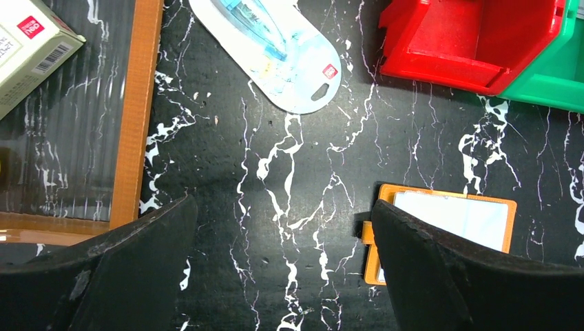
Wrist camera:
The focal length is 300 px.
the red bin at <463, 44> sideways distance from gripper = 7.2 in to the right.
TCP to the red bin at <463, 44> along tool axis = 8.2 in.
